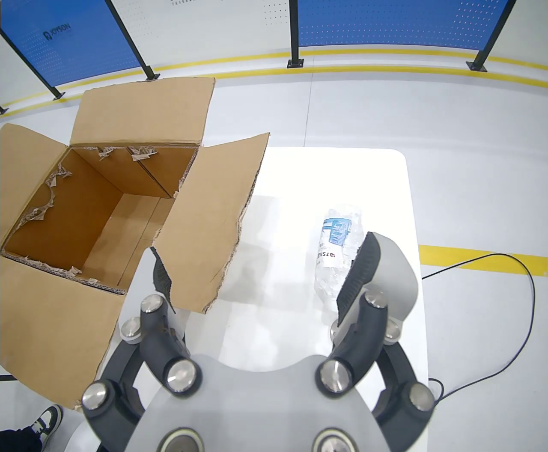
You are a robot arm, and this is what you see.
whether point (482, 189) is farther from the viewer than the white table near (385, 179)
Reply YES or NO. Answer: YES
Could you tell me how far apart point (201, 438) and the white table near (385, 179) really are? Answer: 49 centimeters
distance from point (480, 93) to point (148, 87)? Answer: 221 centimeters
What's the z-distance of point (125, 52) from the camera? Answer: 190 centimeters
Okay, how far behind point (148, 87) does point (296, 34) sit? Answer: 127 centimeters
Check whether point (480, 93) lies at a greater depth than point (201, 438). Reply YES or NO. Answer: YES
